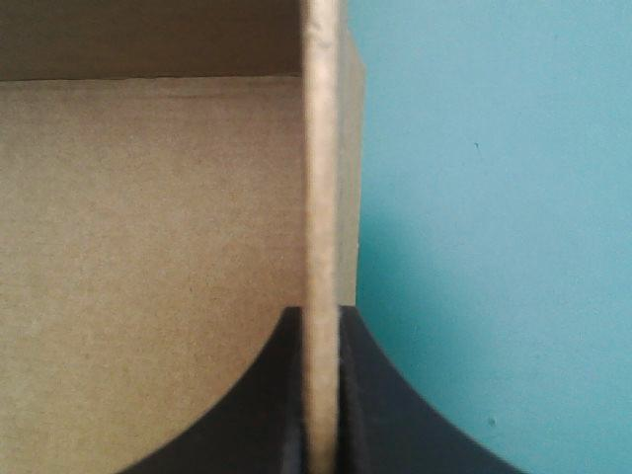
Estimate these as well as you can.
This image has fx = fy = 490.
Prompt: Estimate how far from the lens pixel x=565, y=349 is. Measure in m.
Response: 0.290 meters

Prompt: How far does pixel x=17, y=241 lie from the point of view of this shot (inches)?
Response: 7.4 inches

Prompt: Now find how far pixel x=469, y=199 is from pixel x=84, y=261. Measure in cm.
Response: 23.2 centimeters

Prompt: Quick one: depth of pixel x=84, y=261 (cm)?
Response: 18.5 centimeters

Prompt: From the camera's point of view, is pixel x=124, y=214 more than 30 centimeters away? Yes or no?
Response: No

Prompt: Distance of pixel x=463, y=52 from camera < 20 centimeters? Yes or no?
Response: No

